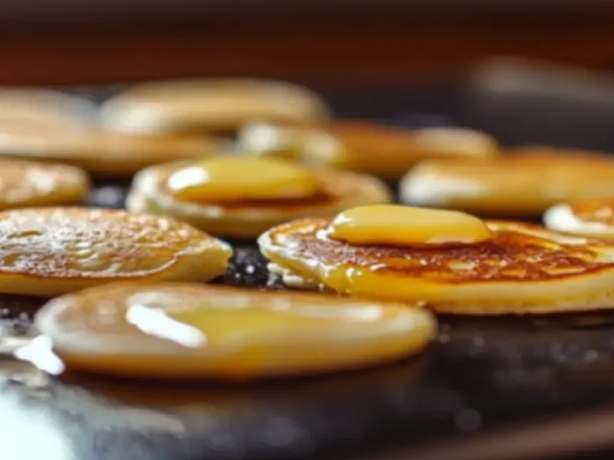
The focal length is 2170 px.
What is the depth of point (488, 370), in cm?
49.6
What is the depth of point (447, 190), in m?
0.710
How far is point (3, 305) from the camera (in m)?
0.549
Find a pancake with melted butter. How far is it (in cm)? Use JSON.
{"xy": [227, 334], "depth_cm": 48.6}
